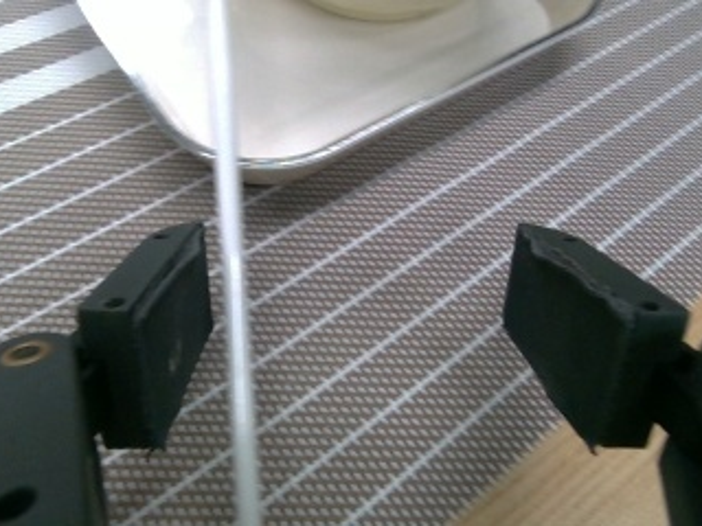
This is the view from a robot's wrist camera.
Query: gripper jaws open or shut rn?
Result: open, wide gap between them
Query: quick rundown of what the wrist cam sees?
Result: Two dark gripper fingers are over a grey-brown woven mat with pale stripes. A shiny tray with a cream-coloured item in it is at the top, and a thin whitish rod runs from top to bottom left of centre. A bit of wood-look surface shows at lower right.
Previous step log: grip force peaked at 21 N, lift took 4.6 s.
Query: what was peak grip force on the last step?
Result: 21 N
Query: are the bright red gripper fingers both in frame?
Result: Both fingers are in frame, but they're black, not red.
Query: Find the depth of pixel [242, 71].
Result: 143 mm.
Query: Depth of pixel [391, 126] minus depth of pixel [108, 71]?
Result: -21 mm.
